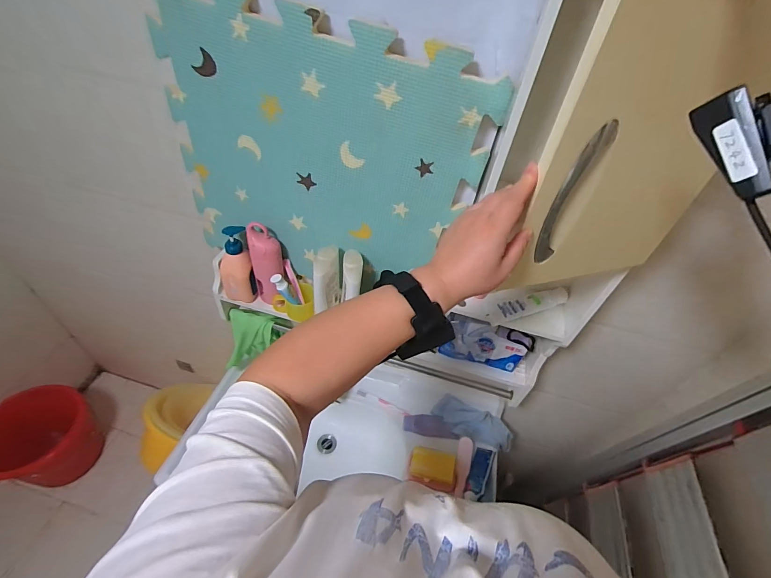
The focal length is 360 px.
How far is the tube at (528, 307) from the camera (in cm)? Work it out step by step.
Edges: (489, 317), (567, 290)
Physical size: about 16.2 cm
Size in the image = sqrt((567 - 489)^2 + (317 - 290)^2) = 83 px
Depth = focal length * physical size / size in the image = 360 * 16.2 / 83 = 70.3 cm
